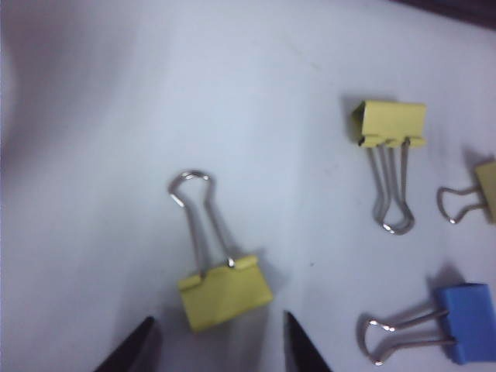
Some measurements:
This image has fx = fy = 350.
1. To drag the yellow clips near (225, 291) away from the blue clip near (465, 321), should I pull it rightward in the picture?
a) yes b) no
b
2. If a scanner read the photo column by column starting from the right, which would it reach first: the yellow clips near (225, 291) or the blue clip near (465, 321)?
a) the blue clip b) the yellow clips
a
